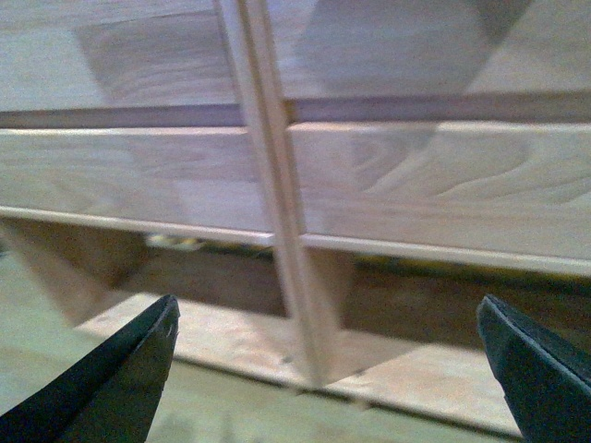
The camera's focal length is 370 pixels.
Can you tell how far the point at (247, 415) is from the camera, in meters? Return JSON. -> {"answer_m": 0.708}
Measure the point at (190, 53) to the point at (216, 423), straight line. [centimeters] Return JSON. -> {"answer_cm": 65.9}
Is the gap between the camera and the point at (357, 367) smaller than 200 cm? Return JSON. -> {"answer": true}
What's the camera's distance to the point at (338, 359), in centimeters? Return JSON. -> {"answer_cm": 70.8}
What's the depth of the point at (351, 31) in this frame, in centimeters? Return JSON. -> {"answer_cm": 28.8}
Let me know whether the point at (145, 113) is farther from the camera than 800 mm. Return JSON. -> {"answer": false}
